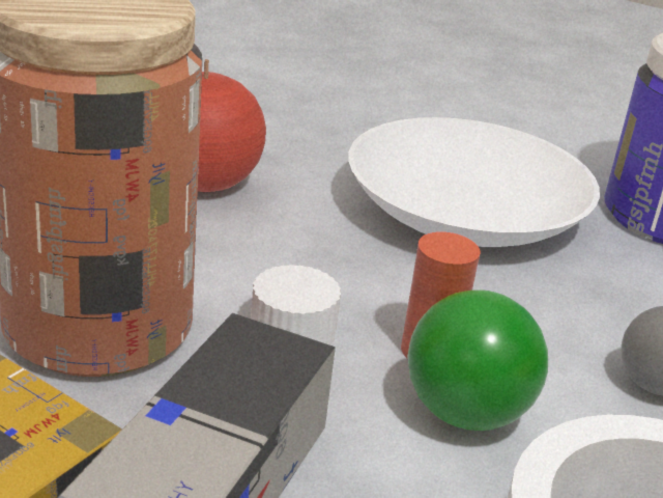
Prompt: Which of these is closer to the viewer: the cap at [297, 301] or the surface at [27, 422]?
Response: The surface at [27, 422] is in front.

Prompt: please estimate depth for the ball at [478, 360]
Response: Estimated at 38.5 centimeters.

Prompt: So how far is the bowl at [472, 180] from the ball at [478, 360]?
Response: It's about 24.4 centimeters.

